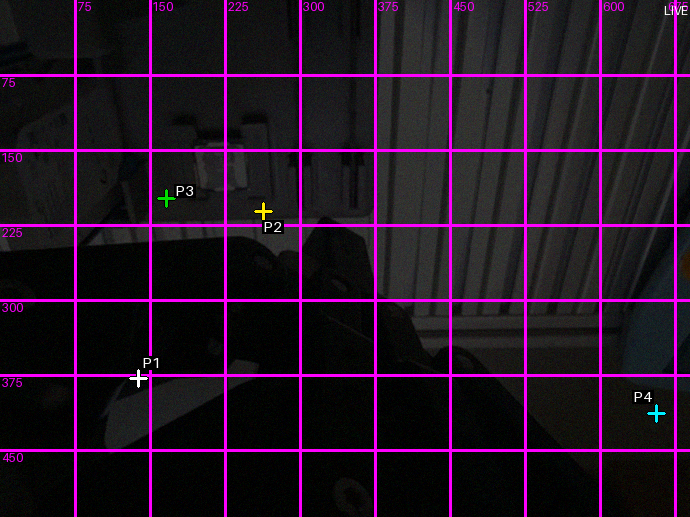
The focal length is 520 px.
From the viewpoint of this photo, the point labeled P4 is 50.7 centimetres away.
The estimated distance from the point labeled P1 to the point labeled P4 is 55.2 centimetres.
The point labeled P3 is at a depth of 36.4 centimetres.
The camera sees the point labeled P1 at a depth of 8.9 centimetres.
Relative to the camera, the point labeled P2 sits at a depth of 37.1 centimetres.
